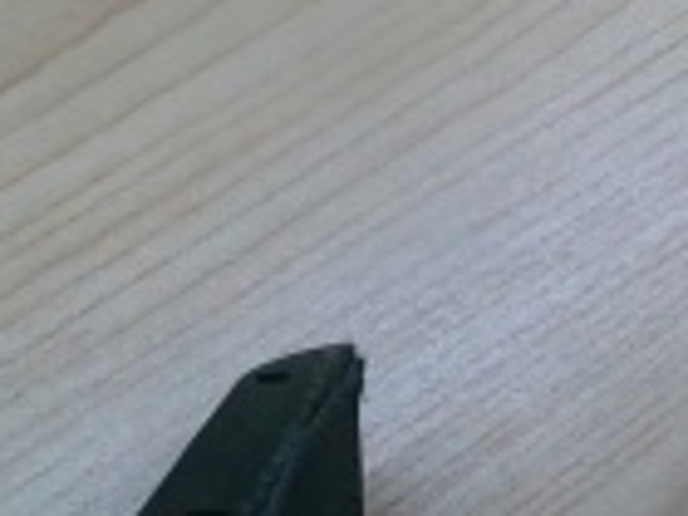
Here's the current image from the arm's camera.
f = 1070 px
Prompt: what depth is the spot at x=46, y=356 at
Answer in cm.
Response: approximately 12.1 centimetres

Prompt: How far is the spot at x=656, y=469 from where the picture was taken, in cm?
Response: approximately 10.8 centimetres

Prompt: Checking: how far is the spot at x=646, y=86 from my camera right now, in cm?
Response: approximately 13.3 centimetres

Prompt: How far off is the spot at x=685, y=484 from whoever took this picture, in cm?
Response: approximately 10.7 centimetres

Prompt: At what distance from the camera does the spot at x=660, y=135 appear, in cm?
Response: approximately 12.9 centimetres

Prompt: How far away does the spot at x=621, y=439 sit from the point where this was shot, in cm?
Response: approximately 11.0 centimetres

